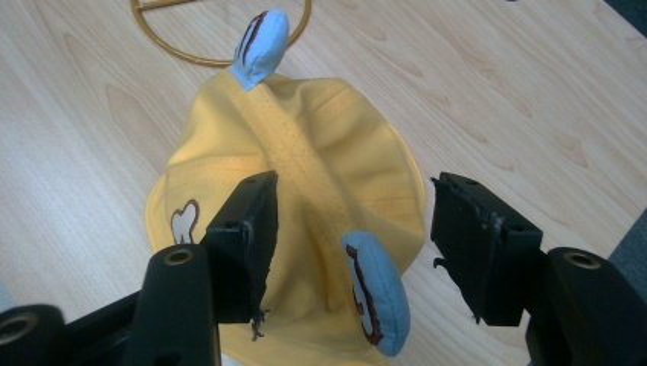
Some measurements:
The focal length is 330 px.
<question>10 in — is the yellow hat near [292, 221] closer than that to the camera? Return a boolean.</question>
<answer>true</answer>
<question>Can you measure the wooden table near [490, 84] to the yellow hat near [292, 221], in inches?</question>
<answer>10.9 in</answer>
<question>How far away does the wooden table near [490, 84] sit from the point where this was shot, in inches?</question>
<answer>12.5 in</answer>
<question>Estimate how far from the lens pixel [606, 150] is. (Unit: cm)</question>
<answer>31.6 cm</answer>
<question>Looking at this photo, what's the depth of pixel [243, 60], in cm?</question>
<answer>14.3 cm</answer>
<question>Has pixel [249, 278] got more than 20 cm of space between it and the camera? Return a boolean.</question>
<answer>false</answer>
